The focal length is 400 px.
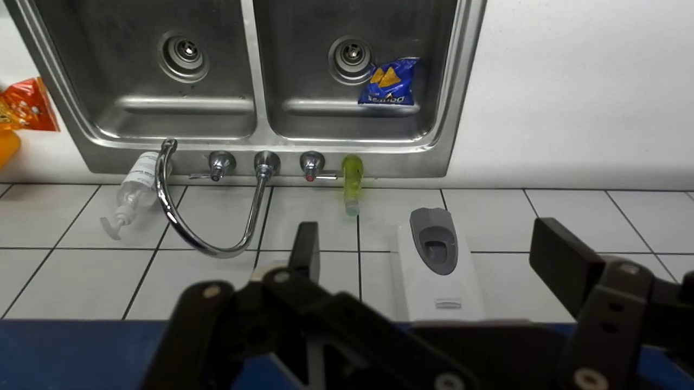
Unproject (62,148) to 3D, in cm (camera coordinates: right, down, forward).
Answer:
(-64.0, -9.4, 87.7)

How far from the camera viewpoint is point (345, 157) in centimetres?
89.7

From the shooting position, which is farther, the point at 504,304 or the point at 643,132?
the point at 643,132

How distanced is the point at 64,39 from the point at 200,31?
252mm

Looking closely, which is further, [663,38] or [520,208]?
[520,208]

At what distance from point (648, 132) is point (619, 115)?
0.307ft

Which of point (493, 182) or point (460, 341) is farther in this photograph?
point (493, 182)

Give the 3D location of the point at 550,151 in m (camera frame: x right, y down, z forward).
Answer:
(0.458, -0.089, 0.907)

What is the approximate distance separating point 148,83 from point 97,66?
0.101m

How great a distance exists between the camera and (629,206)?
93.9 centimetres

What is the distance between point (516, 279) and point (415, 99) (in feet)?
1.467

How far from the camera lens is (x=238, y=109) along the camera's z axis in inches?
36.60

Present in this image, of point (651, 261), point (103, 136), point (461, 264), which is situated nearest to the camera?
point (461, 264)

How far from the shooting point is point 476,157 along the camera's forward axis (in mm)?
915

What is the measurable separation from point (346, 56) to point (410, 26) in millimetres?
158

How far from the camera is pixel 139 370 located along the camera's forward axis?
0.265m

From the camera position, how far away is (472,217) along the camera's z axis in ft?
2.936

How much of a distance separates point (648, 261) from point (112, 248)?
1.083m

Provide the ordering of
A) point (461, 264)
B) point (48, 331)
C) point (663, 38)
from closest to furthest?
1. point (48, 331)
2. point (461, 264)
3. point (663, 38)

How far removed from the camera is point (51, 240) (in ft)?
2.622

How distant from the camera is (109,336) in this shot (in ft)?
0.928

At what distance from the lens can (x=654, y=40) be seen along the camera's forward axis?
0.741 m

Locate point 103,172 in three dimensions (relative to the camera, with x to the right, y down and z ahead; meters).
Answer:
(-0.573, -0.042, 0.918)
